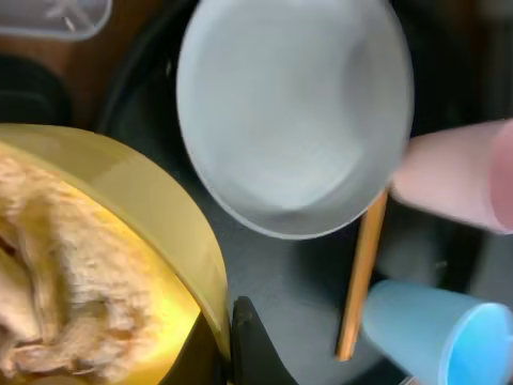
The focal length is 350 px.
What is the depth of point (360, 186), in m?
0.272
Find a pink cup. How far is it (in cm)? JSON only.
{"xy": [477, 172], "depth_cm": 21.6}
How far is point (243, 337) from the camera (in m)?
0.070
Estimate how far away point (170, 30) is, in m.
0.200
